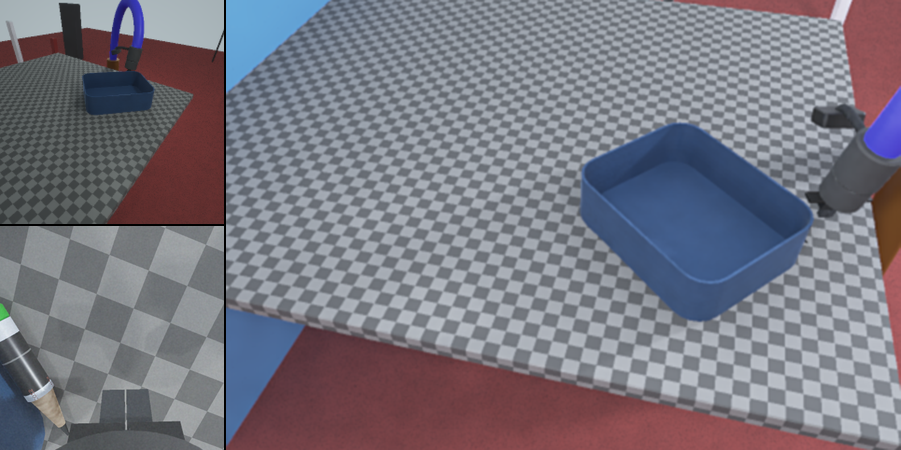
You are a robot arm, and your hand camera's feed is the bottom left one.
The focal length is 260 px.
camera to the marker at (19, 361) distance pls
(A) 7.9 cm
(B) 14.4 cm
(B)
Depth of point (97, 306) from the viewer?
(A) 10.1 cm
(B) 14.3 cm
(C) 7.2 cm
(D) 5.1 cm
(B)
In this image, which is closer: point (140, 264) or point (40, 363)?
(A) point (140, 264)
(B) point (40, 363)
(A)
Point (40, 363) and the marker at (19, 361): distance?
1.3 cm
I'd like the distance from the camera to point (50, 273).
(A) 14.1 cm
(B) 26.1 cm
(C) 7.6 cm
(A)
